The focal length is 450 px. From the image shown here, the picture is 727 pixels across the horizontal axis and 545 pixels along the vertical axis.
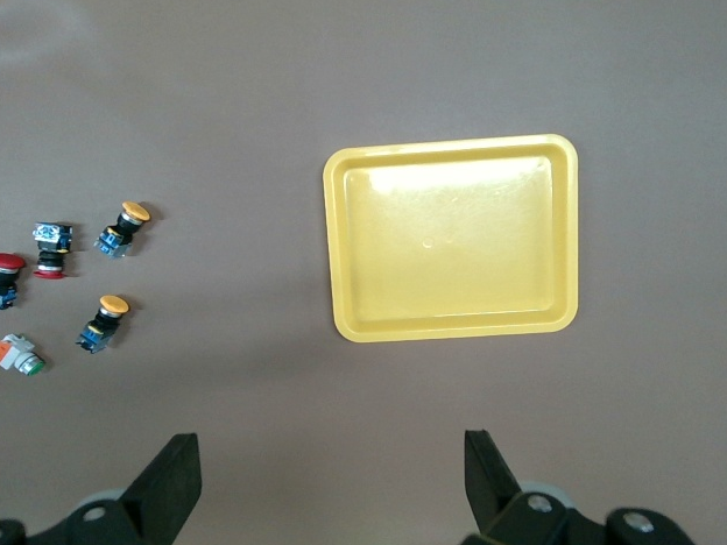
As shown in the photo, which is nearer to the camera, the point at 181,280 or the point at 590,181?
the point at 590,181

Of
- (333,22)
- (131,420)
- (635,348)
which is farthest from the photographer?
(131,420)

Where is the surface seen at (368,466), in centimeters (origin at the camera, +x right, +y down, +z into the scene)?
(0.8, 29.4, 67.8)

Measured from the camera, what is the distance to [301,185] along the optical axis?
0.626 meters

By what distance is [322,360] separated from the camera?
0.659m

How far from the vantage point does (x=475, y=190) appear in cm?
61.6

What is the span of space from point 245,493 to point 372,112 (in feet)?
1.966

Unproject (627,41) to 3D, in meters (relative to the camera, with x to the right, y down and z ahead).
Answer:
(0.342, -0.300, 0.581)

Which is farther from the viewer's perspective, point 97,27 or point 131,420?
point 131,420

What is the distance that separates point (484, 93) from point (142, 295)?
56.0 centimetres

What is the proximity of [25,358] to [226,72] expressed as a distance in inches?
20.09

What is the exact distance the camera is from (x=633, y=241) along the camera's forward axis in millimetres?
615

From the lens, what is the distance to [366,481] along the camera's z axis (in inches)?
26.84

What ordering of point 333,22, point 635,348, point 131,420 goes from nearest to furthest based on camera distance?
1. point 333,22
2. point 635,348
3. point 131,420

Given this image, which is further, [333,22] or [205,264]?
[205,264]

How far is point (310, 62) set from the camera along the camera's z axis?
603mm

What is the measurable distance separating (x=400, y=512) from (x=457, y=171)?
1.696 feet

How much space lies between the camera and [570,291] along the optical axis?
23.98 inches

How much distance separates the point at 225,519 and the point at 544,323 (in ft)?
1.878

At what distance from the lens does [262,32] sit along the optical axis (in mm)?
601

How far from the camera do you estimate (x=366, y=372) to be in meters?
0.658

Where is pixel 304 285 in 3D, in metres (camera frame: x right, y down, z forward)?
(-0.084, 0.019, 0.645)

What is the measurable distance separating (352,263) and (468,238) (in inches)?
6.53
